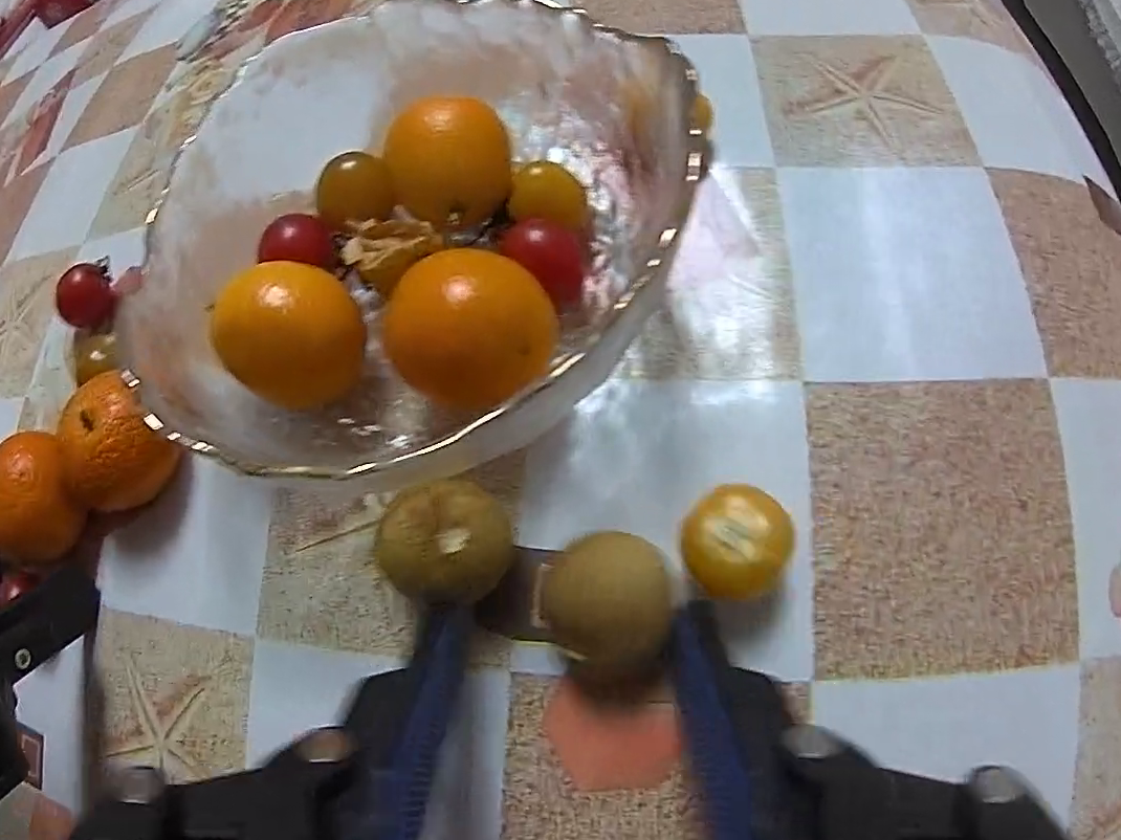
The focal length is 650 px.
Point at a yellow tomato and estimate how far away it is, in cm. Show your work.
Location: (734, 537)
Opposite edges: (699, 585), (775, 499)
Size in the image = √((775 − 699)² + (585 − 499)²) = 115 px
Real size ≈ 2.1 cm
Distance from the camera = focal length × real size / size in the image = 650 × 2.1 / 115 = 11.9 cm
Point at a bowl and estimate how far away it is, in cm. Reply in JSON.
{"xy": [600, 102], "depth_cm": 14.9}
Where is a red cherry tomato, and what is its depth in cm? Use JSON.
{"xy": [536, 244], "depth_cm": 13.5}
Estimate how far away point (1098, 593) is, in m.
0.105
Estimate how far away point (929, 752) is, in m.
0.107
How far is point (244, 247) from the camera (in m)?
0.148
